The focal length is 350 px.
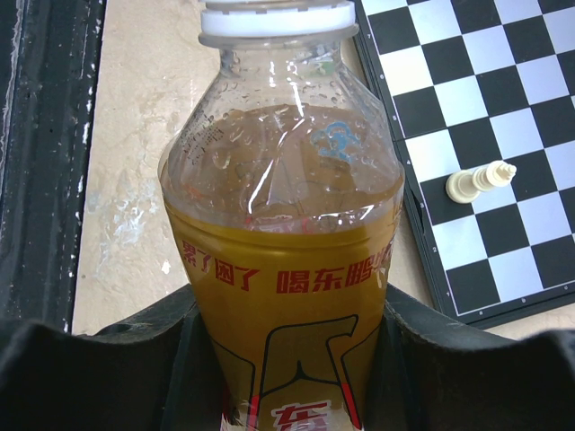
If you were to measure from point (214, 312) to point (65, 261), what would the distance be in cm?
26.0

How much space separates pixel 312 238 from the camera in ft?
0.21

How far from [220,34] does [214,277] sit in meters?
0.05

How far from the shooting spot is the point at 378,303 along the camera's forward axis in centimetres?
8.2

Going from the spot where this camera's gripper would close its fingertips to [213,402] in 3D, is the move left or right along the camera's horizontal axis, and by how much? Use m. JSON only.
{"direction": "left", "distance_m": 0.022}

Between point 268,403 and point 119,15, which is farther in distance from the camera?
point 119,15

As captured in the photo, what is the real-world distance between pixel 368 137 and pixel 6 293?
32.4cm

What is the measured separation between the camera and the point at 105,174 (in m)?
0.29

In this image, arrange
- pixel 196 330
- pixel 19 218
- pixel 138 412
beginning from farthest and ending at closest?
pixel 19 218
pixel 196 330
pixel 138 412

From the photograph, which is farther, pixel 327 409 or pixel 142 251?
pixel 142 251

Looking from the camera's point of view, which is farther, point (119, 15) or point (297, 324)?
point (119, 15)

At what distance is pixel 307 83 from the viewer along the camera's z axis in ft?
0.22

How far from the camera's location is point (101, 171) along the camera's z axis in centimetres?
28.9

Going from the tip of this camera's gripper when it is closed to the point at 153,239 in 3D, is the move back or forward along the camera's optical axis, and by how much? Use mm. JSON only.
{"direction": "forward", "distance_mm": 137}

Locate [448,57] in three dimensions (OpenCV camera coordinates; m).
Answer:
(0.125, -0.132, 0.283)

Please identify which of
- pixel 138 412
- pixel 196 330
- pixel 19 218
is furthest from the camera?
pixel 19 218

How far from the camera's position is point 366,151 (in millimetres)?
71

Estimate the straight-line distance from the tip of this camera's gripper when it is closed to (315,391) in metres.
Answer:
0.07

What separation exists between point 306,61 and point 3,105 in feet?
1.08

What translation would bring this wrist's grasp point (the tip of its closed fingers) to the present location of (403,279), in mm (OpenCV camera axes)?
(91, 30, 139)

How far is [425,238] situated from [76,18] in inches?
13.44

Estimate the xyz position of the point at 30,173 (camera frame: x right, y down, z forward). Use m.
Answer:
(-0.215, -0.038, 0.283)

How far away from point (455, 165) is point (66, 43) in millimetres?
337

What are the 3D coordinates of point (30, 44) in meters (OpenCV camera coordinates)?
(-0.220, -0.147, 0.291)

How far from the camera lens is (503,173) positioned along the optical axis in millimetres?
218

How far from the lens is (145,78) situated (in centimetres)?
29.6

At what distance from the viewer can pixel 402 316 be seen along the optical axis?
0.08 m
